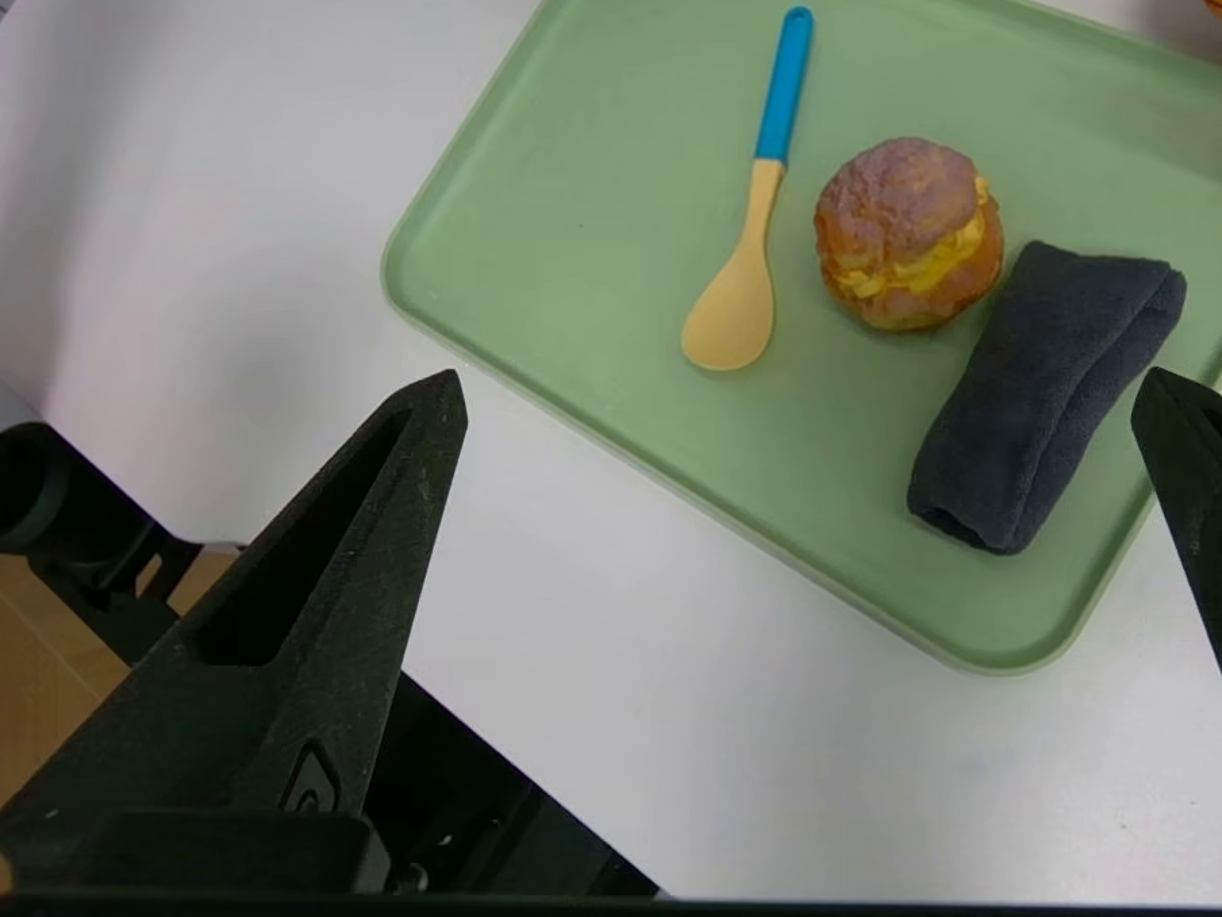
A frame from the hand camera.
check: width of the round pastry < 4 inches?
yes
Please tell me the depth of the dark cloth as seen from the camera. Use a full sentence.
In camera coordinates, the dark cloth has a depth of 12.6 inches.
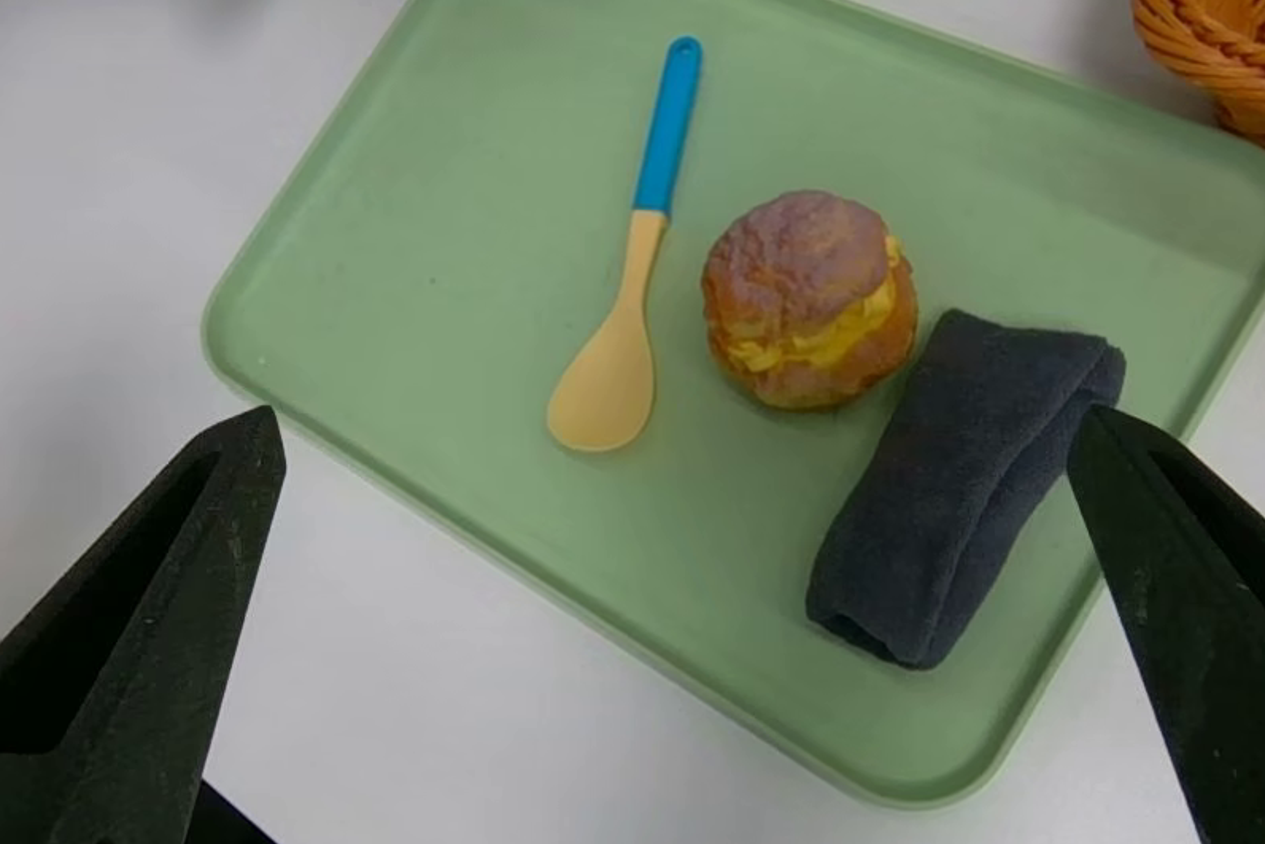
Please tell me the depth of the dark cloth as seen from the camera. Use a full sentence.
In camera coordinates, the dark cloth has a depth of 13.1 inches.
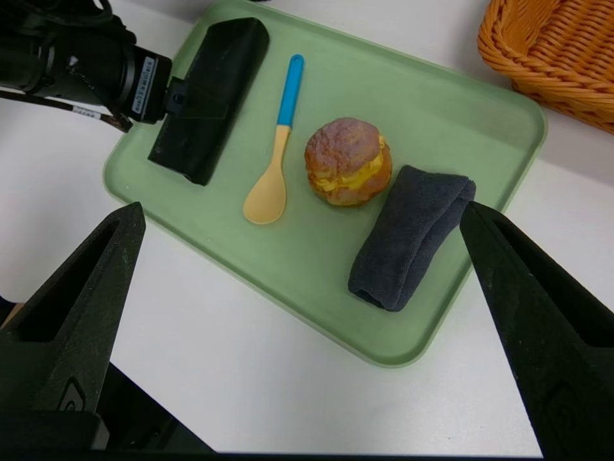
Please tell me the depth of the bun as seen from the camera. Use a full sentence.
In camera coordinates, the bun has a depth of 13.6 inches.
